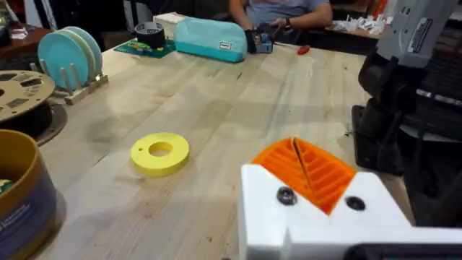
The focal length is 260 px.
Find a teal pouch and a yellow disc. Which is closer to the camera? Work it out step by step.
Teal pouch: pixel (212, 39), depth ~ 76.2 cm
Yellow disc: pixel (154, 165), depth ~ 38.4 cm
Compare the depths: 38.4 < 76.2
Answer: yellow disc
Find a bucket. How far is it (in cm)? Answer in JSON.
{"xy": [27, 201], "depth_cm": 24.9}
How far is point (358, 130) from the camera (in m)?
0.49
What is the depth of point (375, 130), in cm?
45.9
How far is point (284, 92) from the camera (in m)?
0.63
